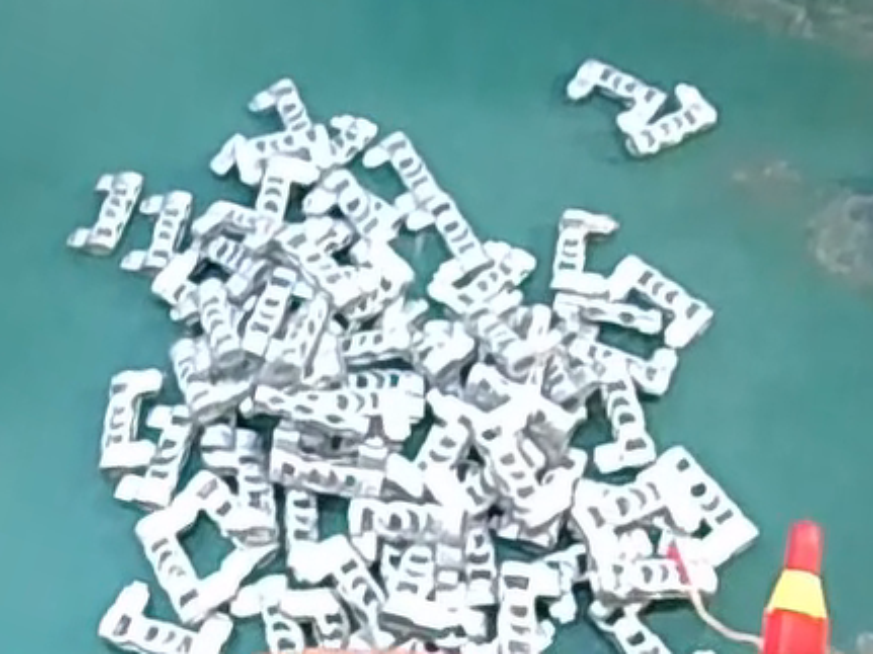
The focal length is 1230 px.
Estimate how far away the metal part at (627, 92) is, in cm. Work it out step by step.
Opposite edges: (576, 70), (654, 117)
Actual span ≈ 3.0 cm
Span in pixels = √((654 - 576)² + (117 - 70)²) = 91 px
Distance = focal length · actual span / span in pixels = 1230 · 3.0 / 91 = 40.5 cm
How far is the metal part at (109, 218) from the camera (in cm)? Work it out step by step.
Opposite edges: (129, 171), (87, 252)
Actual span ≈ 2.9 cm
Span in pixels = √((129 - 87)² + (252 - 171)²) = 91 px
Distance = focal length · actual span / span in pixels = 1230 · 2.9 / 91 = 39.2 cm
